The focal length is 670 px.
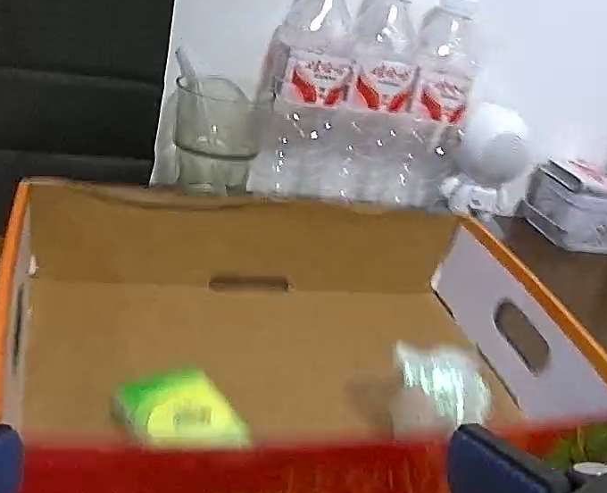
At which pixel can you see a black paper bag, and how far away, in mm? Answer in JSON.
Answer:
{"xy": [11, 27], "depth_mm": 414}

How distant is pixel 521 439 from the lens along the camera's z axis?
0.298 m

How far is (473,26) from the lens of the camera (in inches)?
24.98

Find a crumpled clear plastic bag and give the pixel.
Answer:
(445, 381)

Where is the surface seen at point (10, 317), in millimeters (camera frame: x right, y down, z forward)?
(-135, 33, 287)

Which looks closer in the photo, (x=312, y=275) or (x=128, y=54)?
(x=128, y=54)

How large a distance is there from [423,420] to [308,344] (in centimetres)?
12.0

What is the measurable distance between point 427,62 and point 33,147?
1.165 feet

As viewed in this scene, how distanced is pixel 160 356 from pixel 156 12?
23.6 cm

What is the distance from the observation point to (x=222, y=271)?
0.468 m

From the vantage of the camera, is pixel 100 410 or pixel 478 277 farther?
pixel 478 277

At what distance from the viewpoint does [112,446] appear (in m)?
0.224

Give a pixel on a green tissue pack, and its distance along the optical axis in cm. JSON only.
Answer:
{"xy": [181, 406], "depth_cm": 32.1}

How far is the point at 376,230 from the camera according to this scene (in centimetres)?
49.2

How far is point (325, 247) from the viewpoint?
48.5 centimetres

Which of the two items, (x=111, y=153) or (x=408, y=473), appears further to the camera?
(x=111, y=153)

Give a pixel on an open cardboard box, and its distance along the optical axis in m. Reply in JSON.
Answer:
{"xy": [239, 229], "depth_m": 0.458}

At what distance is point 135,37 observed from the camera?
1.452 ft

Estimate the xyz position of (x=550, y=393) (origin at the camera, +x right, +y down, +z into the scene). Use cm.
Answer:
(15.9, 9.2, 40.0)

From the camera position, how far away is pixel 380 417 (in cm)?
39.0

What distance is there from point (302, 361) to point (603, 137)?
53.4 cm
